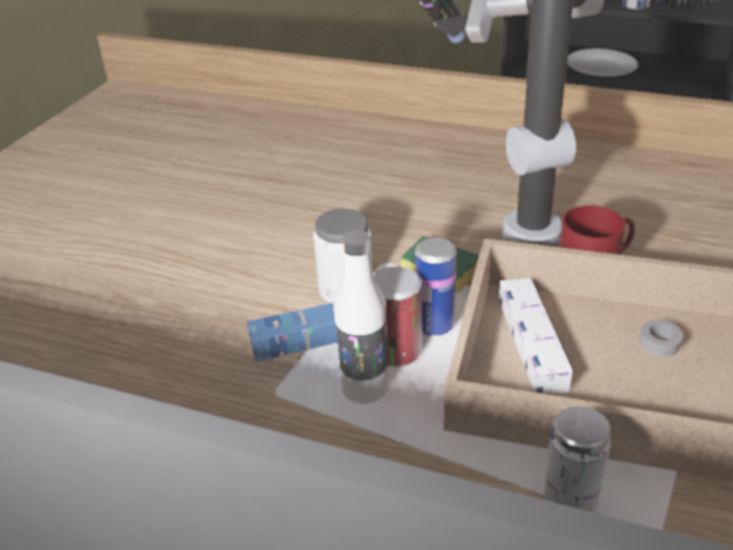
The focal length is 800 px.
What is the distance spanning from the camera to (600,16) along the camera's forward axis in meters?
2.158

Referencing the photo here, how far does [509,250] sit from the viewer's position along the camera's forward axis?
1127mm

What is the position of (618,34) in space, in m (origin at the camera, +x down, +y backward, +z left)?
(-0.672, -2.169, -0.705)

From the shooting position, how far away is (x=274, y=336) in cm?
105.1

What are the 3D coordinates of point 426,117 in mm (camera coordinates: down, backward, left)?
(-323, -1615, -125)

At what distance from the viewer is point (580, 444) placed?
2.584 ft

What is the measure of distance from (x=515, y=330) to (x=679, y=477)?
0.276 m

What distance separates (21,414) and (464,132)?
1170mm

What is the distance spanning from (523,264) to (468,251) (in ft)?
0.304

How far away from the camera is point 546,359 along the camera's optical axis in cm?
98.8

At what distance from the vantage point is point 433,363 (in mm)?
1050

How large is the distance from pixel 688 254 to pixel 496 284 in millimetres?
314

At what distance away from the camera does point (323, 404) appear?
100.2cm

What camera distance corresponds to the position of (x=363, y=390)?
0.985 metres

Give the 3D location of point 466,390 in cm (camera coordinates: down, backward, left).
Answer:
(13.1, -90.8, -11.4)

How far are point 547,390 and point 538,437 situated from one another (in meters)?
0.084

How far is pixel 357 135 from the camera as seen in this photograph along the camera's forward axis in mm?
1575

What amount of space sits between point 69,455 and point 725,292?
86.8cm
